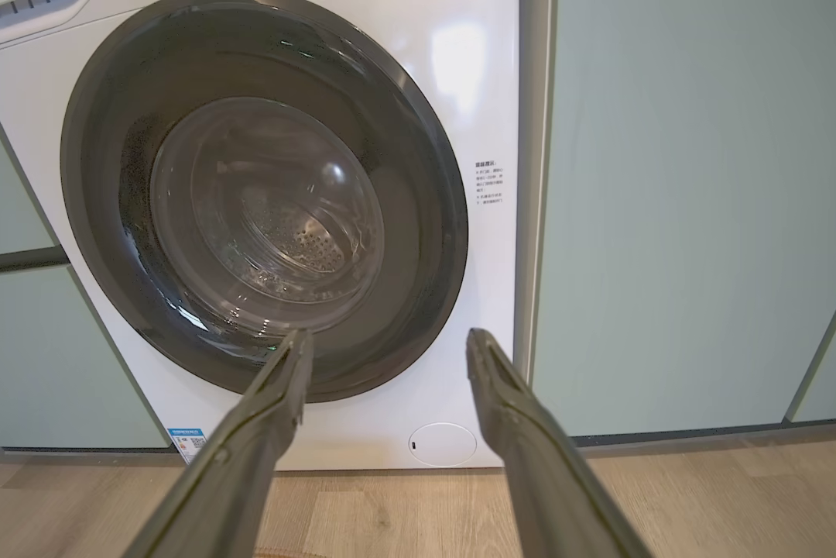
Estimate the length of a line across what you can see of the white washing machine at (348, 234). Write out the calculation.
Real span: about 59.7 cm
Endpoints: (57, 234), (515, 234)
Span in the image = 515 - 57 = 458 px
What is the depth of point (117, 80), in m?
0.378
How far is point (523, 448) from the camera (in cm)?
7.2
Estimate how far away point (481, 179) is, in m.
0.431
